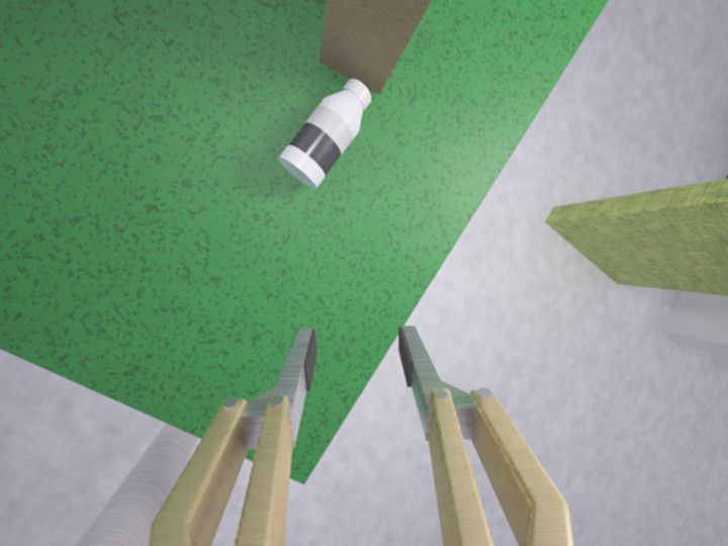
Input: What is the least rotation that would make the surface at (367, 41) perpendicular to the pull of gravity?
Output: 90°
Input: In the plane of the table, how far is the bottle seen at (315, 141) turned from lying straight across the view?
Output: 53°
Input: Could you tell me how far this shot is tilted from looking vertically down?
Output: 14°
